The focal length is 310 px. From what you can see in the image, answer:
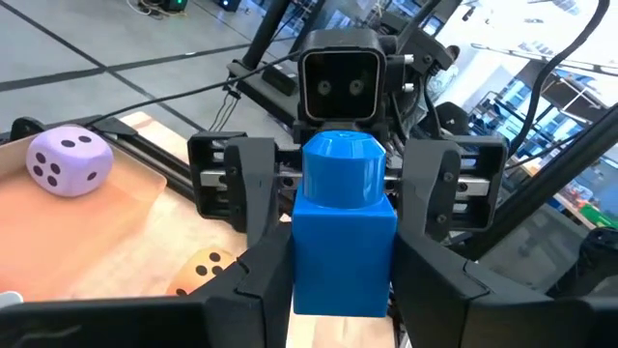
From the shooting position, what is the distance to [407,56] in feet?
0.73

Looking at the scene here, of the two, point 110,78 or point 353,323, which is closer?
point 353,323

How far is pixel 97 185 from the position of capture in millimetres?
508

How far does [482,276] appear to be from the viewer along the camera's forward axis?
0.07 meters

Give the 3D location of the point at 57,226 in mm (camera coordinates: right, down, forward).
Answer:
(-360, 70, 439)

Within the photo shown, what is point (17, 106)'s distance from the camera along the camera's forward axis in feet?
5.37

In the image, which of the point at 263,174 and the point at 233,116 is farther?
the point at 233,116

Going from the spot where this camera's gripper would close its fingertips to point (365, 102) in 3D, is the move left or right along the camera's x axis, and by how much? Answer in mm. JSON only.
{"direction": "right", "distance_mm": 23}

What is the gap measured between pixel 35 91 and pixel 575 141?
8.002ft

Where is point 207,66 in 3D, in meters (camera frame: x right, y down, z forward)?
(-1.164, -1.238, 3.476)

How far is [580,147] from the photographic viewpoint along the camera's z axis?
19.17 inches

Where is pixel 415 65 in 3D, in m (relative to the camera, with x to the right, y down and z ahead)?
(0.078, -0.084, 0.235)

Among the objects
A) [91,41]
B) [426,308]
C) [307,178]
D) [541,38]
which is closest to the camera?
[426,308]

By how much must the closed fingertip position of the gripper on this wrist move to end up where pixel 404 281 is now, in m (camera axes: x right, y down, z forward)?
(0.016, 0.011, -0.021)

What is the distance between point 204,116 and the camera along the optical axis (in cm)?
258.7

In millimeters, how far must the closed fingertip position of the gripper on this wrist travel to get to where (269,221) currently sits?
43

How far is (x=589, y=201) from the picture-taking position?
10.924ft

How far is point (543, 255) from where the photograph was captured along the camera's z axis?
1330 millimetres

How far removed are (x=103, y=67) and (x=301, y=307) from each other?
2868 mm

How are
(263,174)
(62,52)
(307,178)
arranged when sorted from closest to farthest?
1. (307,178)
2. (263,174)
3. (62,52)

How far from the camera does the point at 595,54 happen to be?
3523mm

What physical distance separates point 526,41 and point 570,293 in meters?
4.47

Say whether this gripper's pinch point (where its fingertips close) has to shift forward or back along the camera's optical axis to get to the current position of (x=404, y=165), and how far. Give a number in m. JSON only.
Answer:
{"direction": "forward", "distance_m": 0.047}

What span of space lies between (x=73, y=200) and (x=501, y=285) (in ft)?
1.93

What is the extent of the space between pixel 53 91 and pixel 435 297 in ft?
8.06

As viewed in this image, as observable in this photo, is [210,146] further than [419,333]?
Yes

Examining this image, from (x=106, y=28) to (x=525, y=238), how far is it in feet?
11.60
